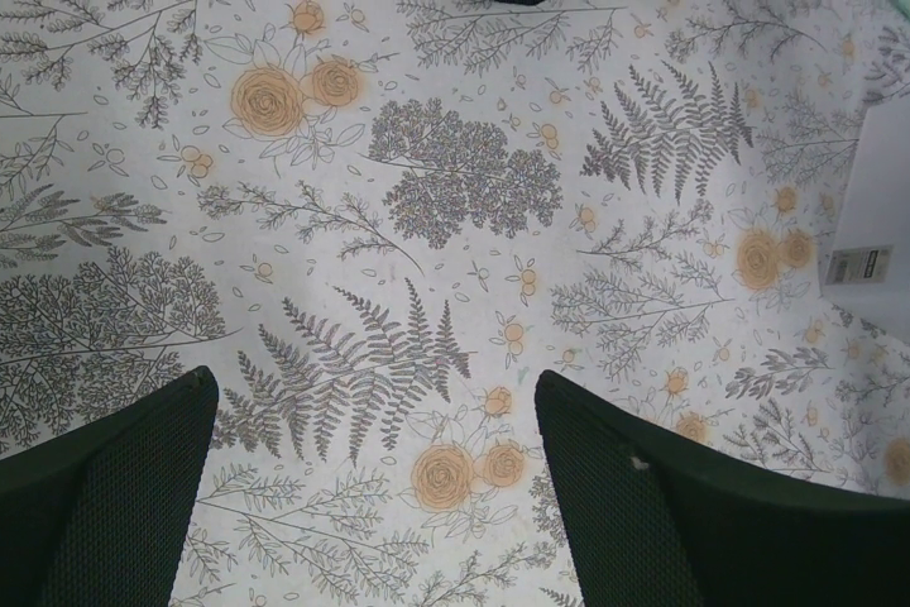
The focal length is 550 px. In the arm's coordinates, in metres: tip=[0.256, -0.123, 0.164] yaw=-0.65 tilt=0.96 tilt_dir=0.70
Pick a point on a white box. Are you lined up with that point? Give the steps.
White box: pixel (868, 281)
Where the gripper would land if it went straight down: (296, 357)
Error right in the picture ~ 0.404 m
Error up in the picture ~ 0.051 m
Picture right, in the arm's axes = (cos(yaw), sin(yaw)) = (cos(-0.65), sin(-0.65)) = (0.796, -0.605)
Picture up, in the arm's axes = (-sin(yaw), cos(yaw)) = (0.605, 0.796)
Move = error right * picture right + error up * picture up = 0.404 * (0.796, -0.605) + 0.051 * (0.605, 0.796) = (0.352, -0.204) m
New position = tip + move = (0.256, -0.123) + (0.352, -0.204) = (0.608, -0.327) m
Distance to move = sqrt(0.352**2 + (-0.204)**2) = 0.407 m
Lined up (within 0.02 m)? 0.407 >= 0.02, so no
